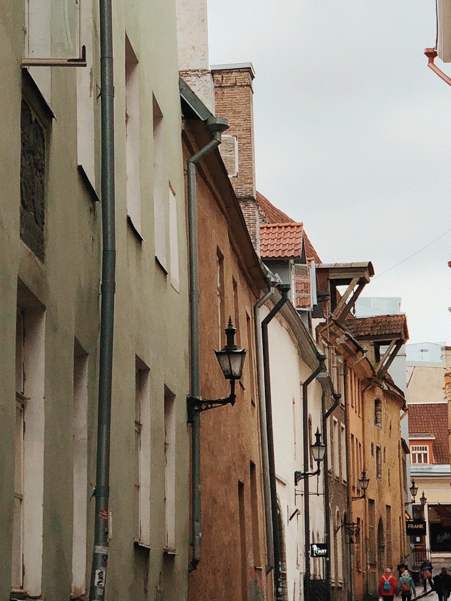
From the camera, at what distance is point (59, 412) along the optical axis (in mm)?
10922

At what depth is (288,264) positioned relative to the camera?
3574 centimetres

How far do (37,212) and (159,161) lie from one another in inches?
294

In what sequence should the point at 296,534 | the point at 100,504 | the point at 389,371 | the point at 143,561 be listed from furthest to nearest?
1. the point at 389,371
2. the point at 296,534
3. the point at 143,561
4. the point at 100,504

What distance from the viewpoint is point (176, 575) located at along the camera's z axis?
17455 mm

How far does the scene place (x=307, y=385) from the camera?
36337 mm

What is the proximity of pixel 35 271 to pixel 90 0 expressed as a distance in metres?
3.91

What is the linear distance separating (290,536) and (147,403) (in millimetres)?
18036

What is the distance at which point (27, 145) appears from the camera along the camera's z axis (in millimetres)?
10091

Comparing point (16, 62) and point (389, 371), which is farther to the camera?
point (389, 371)

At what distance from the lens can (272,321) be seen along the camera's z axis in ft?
105

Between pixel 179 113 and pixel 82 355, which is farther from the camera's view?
pixel 179 113

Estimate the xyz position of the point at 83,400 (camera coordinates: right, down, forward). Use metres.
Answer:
(-1.13, 0.80, 12.19)

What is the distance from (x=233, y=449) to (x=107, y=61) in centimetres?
1176

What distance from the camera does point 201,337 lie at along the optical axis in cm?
2028

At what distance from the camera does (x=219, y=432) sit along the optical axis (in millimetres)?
21729

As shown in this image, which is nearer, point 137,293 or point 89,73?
point 89,73

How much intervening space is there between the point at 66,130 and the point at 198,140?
8.94m

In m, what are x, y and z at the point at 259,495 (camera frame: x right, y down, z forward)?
(0.61, 3.50, 27.57)

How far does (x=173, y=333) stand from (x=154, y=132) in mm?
2408

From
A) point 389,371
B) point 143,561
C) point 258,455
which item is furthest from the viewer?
point 389,371

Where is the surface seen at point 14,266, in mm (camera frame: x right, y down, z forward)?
(-1302, -208, 9338)

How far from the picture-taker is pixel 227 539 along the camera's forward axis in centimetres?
2200
